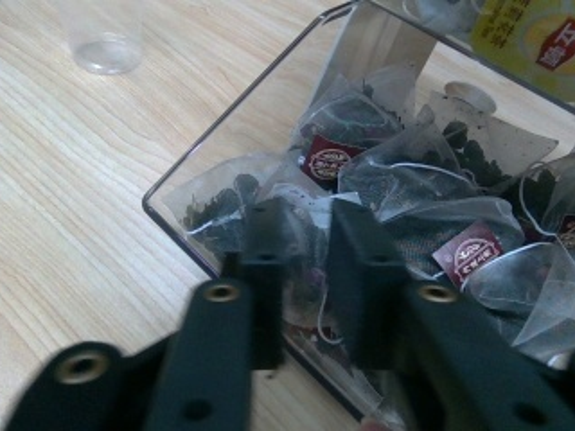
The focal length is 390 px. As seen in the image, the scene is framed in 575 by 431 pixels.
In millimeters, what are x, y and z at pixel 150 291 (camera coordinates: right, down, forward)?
(-66, 36, 183)

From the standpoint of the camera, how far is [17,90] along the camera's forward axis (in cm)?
24.4

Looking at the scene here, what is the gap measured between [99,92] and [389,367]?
0.261 metres

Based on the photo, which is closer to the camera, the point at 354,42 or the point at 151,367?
the point at 151,367

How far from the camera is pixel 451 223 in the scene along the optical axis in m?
0.138

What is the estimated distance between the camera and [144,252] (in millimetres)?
195

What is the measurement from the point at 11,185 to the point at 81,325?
0.304 ft

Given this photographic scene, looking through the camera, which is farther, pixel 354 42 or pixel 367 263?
pixel 354 42

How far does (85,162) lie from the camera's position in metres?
0.221

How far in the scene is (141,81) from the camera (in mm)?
276

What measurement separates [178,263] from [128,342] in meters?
0.045

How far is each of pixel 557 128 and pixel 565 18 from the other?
33.9 centimetres

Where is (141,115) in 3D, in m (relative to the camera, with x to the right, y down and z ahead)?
(-0.098, -0.066, 0.255)

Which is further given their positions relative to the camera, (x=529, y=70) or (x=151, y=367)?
(x=529, y=70)

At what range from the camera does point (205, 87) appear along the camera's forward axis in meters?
0.289

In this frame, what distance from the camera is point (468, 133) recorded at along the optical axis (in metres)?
0.163

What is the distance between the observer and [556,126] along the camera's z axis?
14.41 inches

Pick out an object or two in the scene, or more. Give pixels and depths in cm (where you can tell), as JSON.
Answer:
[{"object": "tea bag", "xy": [306, 237]}, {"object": "yellow packet", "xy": [554, 36], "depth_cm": 8.8}, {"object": "small clear cap", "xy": [103, 51]}]
